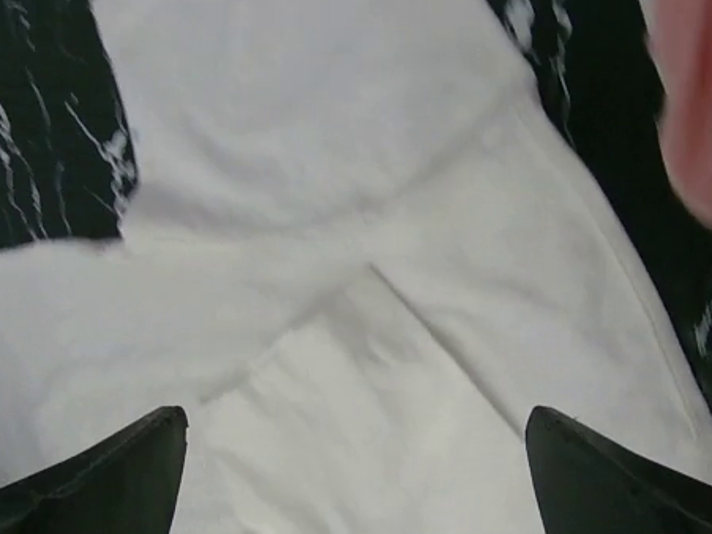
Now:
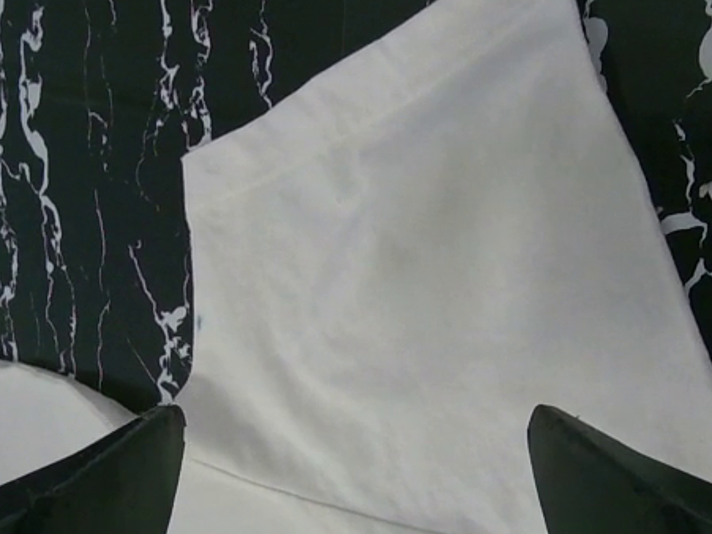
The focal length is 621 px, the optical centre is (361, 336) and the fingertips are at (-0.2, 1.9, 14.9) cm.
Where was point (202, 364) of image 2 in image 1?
[146, 172]
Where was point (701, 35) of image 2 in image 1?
out of view
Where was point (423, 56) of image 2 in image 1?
out of view
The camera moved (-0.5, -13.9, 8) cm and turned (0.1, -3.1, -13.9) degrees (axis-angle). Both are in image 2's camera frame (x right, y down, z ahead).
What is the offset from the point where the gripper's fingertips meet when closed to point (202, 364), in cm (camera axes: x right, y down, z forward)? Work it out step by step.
In image 1: (146, 172)
Lens distortion: small
Without the rotation = (146, 172) rotated by (-0.1, 3.1, 13.9) degrees = (227, 134)
Disparity in y = 134 - 364 = -230 px
Pixels from centre = 134 - 336 = -202 px
Depth = (focal length · move down - pixels from centre · move ahead) / disparity = (621 · (-13.9) - (-202) · 8) / (-230) = (-8631.9 - (-1616)) / (-230) = -7015.9 / (-230) = 30.5 cm
Right of the camera = (x - centre x) · depth / focal length = (202 - 361) · 30.5 / 621 = -7.8 cm
Down from the camera = (y - centre y) · depth / focal length = (364 - 336) · 30.5 / 621 = 1.4 cm
From the fingertips = (right, down, depth) - fingertips = (-7.8, 1.4, 30.5) - (-0.2, 1.9, 14.9) = (-7.6, -0.5, 15.6) cm
Between the fingers? no
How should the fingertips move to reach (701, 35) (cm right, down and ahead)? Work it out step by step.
In image 1: out of view, so can't triangulate
Depth by eye ≈ 16.7 cm
Right of the camera ≈ 9.3 cm
Down from the camera ≈ -8.2 cm
From the fingertips = (right, down, depth) - fingertips = (9.3, -8.2, 16.7) - (-0.2, 1.9, 14.9) = (9.5, -10.1, 1.8) cm
Between the fingers? no
